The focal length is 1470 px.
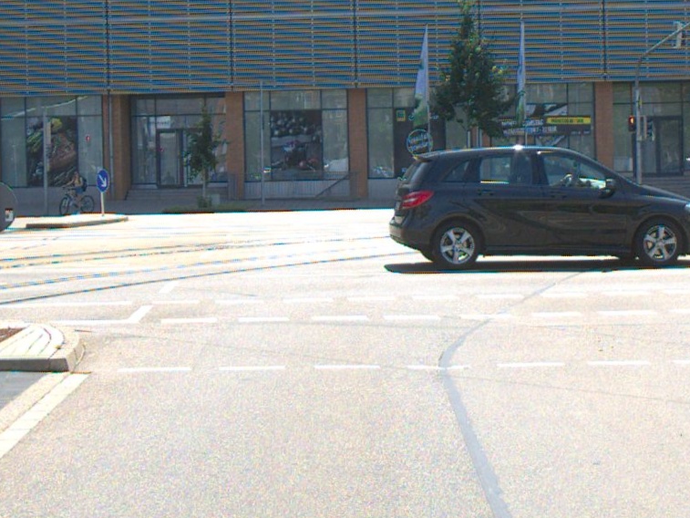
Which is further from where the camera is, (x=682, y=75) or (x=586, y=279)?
(x=682, y=75)

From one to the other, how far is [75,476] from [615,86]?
199ft

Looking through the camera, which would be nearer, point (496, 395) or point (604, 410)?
point (604, 410)

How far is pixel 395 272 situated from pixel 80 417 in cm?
1069

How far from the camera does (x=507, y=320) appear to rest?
13.7 meters

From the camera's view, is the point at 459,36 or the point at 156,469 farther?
the point at 459,36

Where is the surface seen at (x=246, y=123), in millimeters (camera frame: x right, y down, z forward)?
(-4320, -5639, 64152)

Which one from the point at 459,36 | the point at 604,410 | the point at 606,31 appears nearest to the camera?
the point at 604,410

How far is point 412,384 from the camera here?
1006 centimetres

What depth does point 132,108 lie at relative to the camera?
66340 mm

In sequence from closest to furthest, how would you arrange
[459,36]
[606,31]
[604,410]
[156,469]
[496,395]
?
[156,469], [604,410], [496,395], [459,36], [606,31]

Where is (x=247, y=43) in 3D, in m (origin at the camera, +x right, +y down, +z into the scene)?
(-4.23, -8.87, 63.28)

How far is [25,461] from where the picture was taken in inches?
299

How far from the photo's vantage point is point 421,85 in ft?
202

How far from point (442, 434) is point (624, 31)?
56.7 meters

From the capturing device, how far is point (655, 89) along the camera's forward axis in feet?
215

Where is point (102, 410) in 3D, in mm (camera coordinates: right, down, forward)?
(-1483, 881, 9085)

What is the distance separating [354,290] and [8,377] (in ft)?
22.3

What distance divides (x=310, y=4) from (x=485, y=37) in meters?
7.67

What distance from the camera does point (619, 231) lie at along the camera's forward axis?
19329mm

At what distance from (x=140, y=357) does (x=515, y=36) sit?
53318 millimetres

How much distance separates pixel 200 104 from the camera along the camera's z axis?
54163 millimetres

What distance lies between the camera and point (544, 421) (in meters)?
8.82
